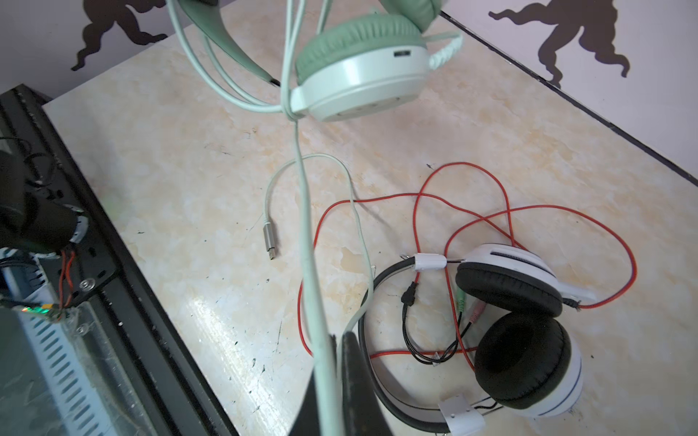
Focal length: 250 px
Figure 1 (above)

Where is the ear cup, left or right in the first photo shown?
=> Right
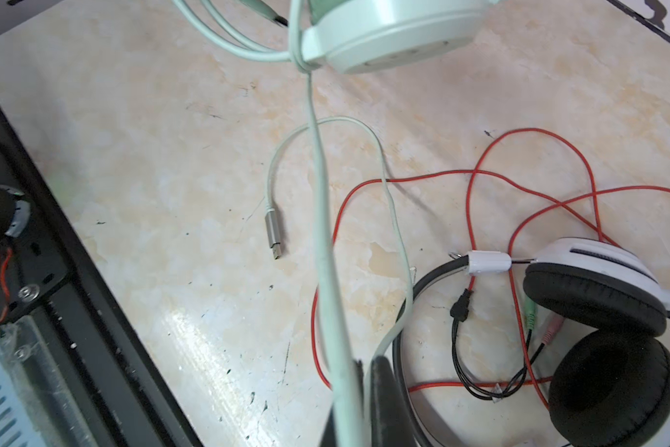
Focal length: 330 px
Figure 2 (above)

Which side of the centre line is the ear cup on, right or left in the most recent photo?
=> Right
